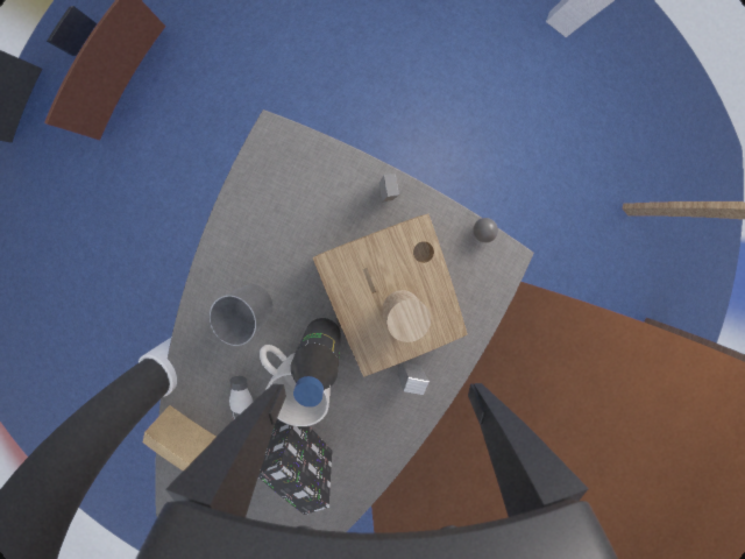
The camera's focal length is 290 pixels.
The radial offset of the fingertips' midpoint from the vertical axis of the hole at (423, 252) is 3.9 in.
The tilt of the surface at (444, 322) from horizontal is 0°.
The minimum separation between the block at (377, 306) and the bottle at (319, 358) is 0.5 in.
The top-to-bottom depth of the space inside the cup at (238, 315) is 3.4 in.
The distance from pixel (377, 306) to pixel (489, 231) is 7.9 in.
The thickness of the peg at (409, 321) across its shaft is 2.1 in.
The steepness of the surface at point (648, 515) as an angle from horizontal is 90°.
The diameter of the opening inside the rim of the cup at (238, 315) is 2.6 in.
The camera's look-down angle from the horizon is 80°.
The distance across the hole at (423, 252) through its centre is 1.1 in.
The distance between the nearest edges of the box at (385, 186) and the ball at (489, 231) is 5.1 in.
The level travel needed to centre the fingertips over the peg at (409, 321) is 2.3 in.
